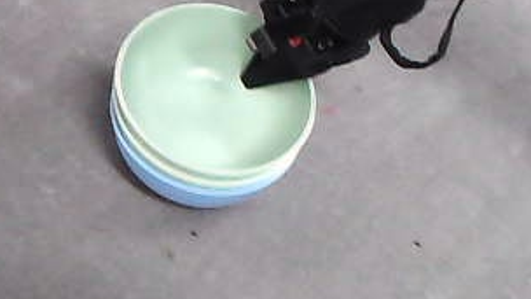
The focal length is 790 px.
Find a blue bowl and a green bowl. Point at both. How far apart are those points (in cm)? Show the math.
Blue bowl: pixel (165, 186), depth ~ 54.2 cm
Green bowl: pixel (184, 104), depth ~ 56.7 cm
Difference across the image ~ 6.0 cm
Depth difference = 56.7 - 54.2 = 2.5 cm
Total distance = sqrt(difference across the image**2 + depth difference**2) = sqrt(6.0**2 + 2.5**2) = 6.5 cm
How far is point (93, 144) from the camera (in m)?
0.600
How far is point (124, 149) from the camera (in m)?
0.540
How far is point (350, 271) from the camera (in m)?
0.573
